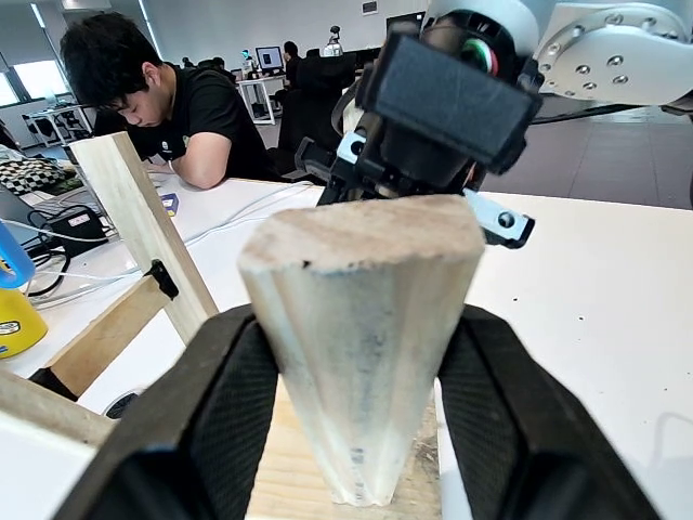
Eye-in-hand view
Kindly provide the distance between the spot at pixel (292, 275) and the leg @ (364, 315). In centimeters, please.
1.7 cm
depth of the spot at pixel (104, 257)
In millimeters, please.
618 mm
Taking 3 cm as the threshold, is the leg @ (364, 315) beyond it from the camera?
Yes
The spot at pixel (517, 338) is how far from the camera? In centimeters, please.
6.9 cm
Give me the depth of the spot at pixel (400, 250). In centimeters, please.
6.0 cm
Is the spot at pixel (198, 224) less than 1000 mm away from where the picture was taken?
Yes
